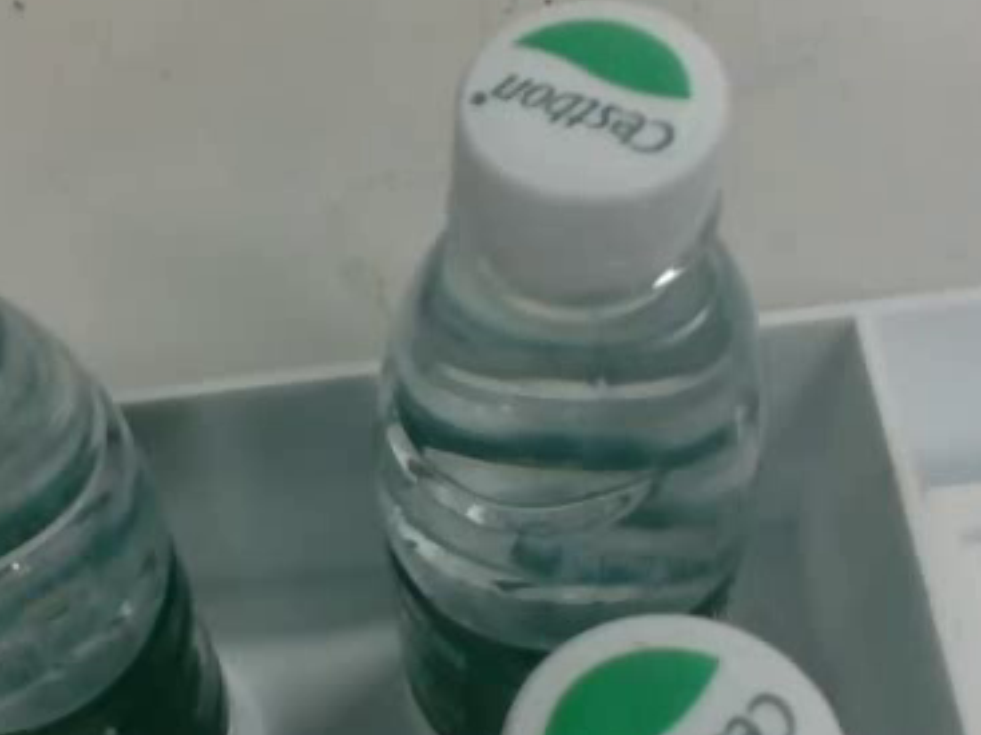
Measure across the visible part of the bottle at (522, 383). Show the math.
Real size ~ 5.3 cm
Edges: (383, 383), (757, 383)
Size in pixels = 757 - 383 = 374 px
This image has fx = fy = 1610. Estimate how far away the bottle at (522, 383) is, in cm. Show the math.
Depth = focal length * real size / size in pixels = 1610 * 5.3 / 374 = 22.8 cm
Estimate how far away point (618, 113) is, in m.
0.187
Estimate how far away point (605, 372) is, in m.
0.213
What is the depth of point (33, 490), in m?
0.231
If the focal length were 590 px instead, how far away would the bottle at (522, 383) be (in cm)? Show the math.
Depth = focal length * real size / size in pixels = 590 * 5.3 / 374 = 8.4 cm
